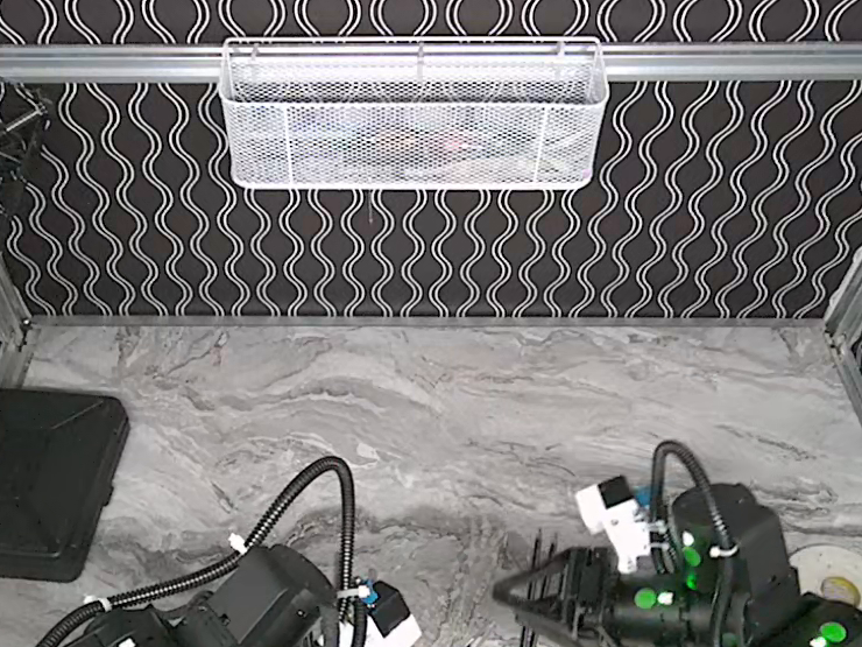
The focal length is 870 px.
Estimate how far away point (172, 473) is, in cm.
107.2
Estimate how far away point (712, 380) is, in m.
1.168
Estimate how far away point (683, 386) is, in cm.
116.1
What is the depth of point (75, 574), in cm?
96.3
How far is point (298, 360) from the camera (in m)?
1.192
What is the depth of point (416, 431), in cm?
111.3
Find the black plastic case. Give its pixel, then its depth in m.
(35, 468), 1.005 m
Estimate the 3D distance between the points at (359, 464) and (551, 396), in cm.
27.7
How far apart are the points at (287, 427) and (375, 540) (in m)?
0.200
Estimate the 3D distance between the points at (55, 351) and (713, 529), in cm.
93.8
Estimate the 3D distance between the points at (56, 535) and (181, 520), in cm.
14.2
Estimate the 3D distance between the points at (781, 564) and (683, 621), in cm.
8.9
